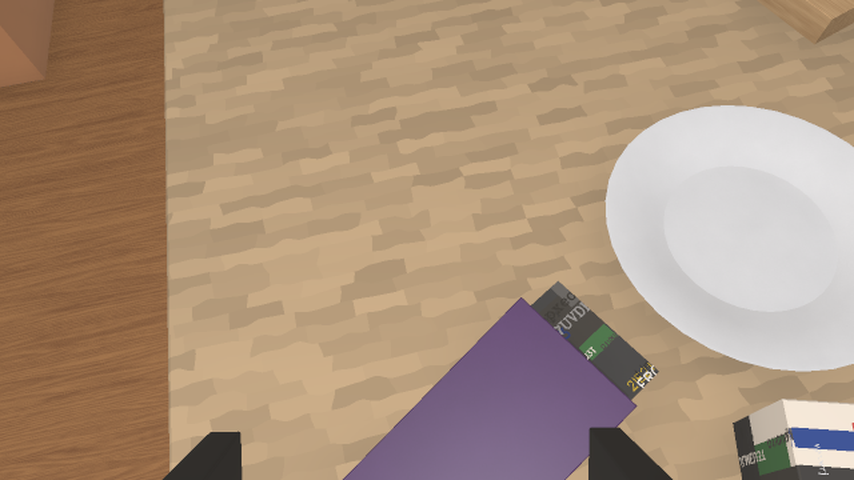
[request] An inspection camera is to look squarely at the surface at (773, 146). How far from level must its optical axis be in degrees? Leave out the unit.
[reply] 68
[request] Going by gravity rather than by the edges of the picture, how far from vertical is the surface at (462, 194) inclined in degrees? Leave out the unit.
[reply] 90
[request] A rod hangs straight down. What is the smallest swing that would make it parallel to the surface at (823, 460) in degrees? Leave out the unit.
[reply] 90
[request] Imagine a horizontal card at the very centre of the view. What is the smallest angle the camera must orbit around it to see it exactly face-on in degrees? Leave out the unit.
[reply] 28
